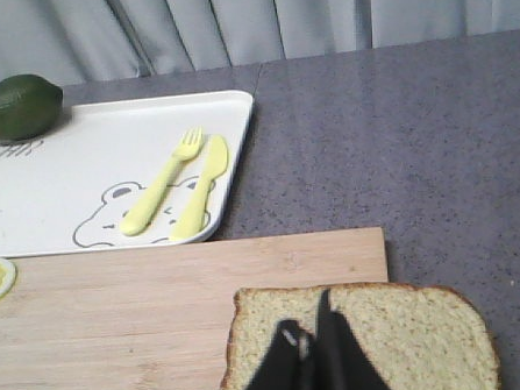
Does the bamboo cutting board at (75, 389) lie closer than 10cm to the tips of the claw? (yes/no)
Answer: No.
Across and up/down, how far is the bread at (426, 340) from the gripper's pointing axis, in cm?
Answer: 6.1 right and 10.2 down
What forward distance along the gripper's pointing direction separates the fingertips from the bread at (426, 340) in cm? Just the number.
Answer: 16.1
